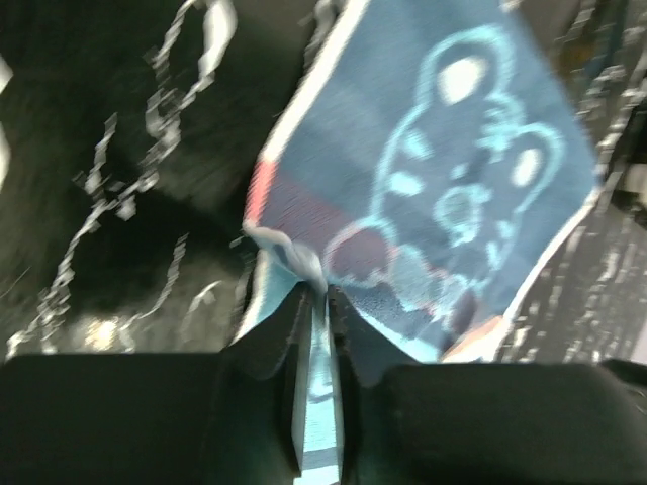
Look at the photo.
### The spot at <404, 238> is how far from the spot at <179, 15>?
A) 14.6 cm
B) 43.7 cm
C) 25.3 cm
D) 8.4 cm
A

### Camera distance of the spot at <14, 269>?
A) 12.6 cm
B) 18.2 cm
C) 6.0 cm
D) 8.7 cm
A

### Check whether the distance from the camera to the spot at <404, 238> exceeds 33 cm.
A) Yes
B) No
B

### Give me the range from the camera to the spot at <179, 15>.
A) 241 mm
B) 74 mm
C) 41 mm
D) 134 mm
D

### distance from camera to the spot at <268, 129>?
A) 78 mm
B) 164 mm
B

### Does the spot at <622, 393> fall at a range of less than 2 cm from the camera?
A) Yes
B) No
B

